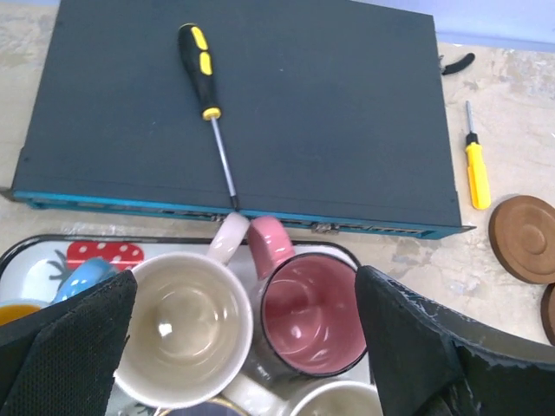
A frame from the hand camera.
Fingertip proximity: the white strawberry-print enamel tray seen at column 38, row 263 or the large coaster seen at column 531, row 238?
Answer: The white strawberry-print enamel tray.
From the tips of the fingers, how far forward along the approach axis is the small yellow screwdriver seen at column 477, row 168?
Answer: Approx. 26.5 cm.
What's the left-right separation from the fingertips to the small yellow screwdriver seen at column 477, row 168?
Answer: Right: 26.7 cm.
